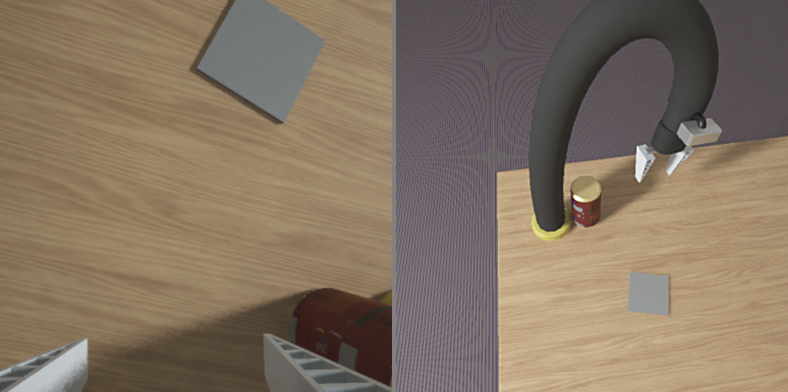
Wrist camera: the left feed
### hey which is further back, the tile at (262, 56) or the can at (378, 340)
tile

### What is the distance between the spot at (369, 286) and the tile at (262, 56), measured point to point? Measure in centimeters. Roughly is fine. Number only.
21

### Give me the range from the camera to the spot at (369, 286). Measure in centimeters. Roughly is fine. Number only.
32

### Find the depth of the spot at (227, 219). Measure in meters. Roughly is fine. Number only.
0.30

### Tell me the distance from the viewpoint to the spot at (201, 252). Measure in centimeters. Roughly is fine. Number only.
29

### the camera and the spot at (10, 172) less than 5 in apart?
no

